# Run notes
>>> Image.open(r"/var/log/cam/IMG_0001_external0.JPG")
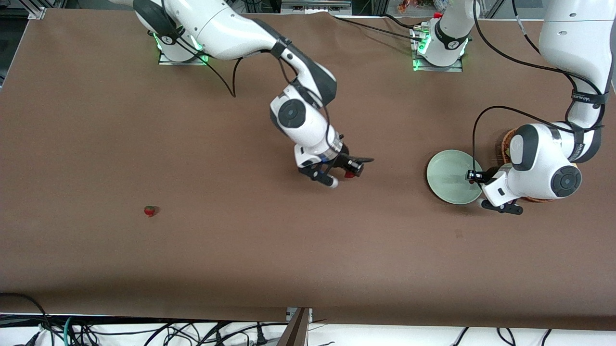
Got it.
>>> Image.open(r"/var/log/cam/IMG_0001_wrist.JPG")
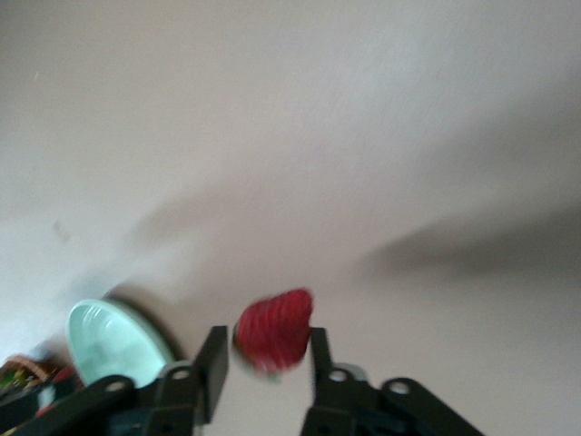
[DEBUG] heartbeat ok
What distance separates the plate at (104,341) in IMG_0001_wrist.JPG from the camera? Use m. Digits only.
0.479
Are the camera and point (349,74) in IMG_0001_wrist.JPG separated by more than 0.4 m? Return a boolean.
False
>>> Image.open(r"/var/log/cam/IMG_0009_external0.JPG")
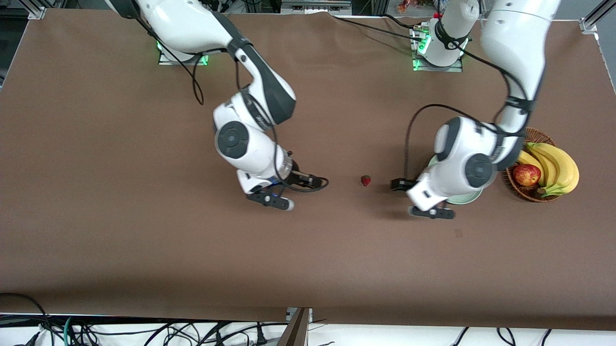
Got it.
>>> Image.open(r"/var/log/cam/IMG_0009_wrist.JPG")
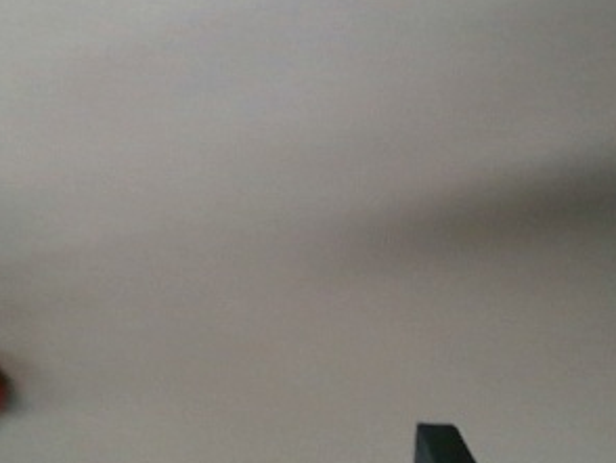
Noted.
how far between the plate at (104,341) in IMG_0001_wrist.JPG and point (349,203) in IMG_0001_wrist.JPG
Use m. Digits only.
0.415
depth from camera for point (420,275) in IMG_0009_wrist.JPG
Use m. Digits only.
0.332
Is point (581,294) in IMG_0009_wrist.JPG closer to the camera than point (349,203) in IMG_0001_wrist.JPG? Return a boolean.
False
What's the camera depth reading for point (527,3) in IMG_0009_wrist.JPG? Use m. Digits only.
0.286
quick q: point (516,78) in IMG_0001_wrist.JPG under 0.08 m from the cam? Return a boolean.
False
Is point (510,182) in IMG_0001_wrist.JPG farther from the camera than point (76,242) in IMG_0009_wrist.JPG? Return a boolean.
False
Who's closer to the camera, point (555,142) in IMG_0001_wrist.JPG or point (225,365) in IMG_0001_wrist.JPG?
point (225,365) in IMG_0001_wrist.JPG
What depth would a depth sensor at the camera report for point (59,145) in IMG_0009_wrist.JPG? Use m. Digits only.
0.348
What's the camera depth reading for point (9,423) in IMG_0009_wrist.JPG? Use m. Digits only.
0.412
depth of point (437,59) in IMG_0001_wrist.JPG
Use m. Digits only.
0.201
